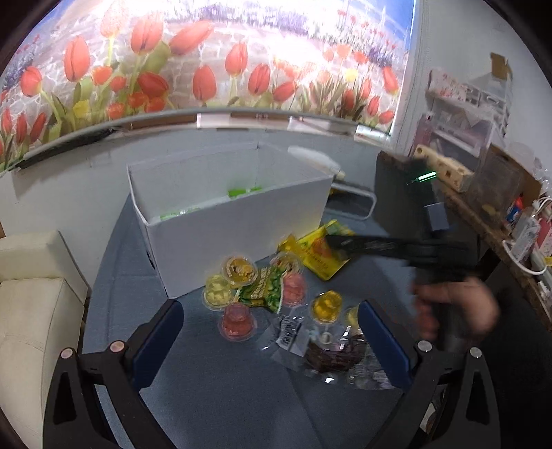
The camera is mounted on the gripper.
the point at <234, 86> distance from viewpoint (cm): 43.2
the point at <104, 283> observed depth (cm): 23.6
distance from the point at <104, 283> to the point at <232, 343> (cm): 21.1
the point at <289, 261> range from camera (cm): 29.0
